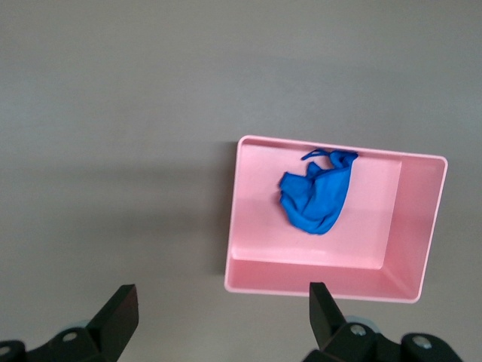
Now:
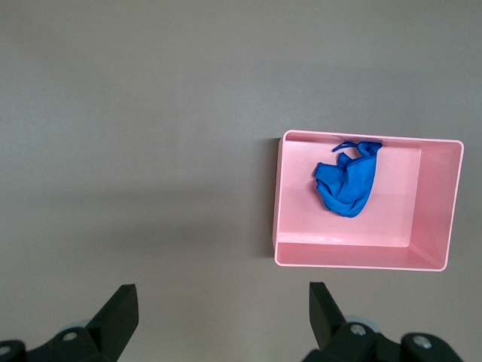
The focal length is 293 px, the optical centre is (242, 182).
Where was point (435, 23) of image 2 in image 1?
[426, 19]
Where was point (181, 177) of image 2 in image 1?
[126, 181]
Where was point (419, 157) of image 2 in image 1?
[399, 170]
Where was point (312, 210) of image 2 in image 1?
[275, 224]
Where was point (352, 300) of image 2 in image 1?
hidden
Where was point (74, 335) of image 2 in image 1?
on the gripper
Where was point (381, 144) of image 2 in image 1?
[357, 154]
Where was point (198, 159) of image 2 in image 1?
[146, 161]
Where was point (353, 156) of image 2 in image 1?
[324, 166]
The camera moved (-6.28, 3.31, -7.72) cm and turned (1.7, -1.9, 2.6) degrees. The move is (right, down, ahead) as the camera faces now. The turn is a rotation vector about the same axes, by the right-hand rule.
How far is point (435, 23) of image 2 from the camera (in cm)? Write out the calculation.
Same point in image 1: (426, 19)
Lens distortion: small
With the camera's turn undone = (426, 19) rotated by (-1.7, 1.9, -2.6) degrees = (429, 19)
Disparity in x = 429 - 435 = -6 px, too small to triangulate
Depth by eye: about 57.5 cm
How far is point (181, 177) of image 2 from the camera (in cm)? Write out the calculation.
Same point in image 1: (126, 181)
Lens distortion: small
With the camera's turn undone = (126, 181) rotated by (-1.7, 1.9, -2.6) degrees = (137, 195)
Disparity in x = 137 - 181 = -44 px
Pixels from centre = 137 - 242 = -105 px
Depth = (focal length * move right - pixels from centre * move ahead) / disparity = (293 * (-6.28) - (-105) * (-7.72)) / (-44) = (-1840.04 - 810.6) / (-44) = -2650.64 / (-44) = 60.2 cm
